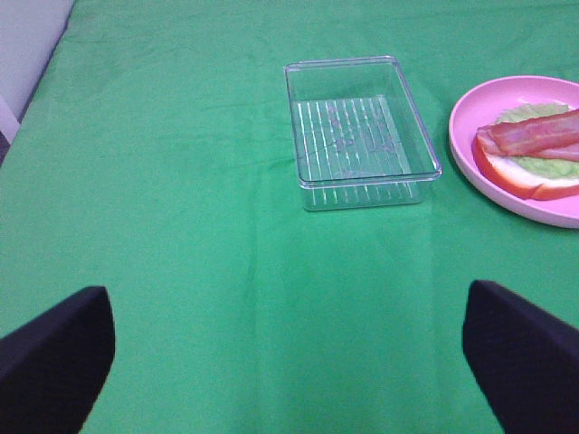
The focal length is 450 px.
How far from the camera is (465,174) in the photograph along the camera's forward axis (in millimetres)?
457

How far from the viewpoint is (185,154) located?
499 mm

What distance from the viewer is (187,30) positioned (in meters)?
0.661

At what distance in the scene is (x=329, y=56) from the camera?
613 millimetres

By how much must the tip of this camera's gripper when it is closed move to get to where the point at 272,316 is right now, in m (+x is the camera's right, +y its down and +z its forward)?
(-0.012, 0.069, 0.256)

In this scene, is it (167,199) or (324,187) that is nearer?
(324,187)

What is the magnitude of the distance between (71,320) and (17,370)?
19 mm

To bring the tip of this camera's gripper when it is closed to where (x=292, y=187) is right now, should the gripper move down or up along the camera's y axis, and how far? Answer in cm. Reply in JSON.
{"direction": "up", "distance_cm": 4.2}

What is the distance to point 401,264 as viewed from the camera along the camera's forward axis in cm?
40.6

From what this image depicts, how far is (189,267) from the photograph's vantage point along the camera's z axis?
0.408 m

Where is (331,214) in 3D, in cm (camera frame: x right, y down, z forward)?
(4.4, 1.8, 44.3)

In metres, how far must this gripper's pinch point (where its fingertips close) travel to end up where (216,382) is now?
0.256

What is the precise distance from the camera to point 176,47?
63.2 centimetres

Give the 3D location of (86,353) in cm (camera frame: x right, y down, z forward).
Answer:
(-4.7, 3.7, 10.6)

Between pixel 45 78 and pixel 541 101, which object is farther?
pixel 45 78

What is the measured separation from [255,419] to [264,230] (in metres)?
0.166

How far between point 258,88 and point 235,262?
0.842ft

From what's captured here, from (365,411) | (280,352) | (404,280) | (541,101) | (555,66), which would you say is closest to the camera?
(365,411)

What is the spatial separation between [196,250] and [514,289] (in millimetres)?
285

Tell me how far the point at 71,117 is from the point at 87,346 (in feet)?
1.645

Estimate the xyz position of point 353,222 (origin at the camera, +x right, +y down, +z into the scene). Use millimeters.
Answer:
(64, 25, 436)

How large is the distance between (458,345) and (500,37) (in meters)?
0.469

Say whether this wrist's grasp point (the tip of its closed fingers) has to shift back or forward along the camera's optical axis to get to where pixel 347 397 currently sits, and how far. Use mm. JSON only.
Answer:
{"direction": "forward", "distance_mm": 216}

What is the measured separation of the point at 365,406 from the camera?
1.090 feet

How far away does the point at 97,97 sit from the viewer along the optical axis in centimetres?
56.5

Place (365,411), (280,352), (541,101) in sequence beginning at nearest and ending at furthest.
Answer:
(365,411) < (280,352) < (541,101)

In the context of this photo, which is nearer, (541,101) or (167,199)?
(167,199)
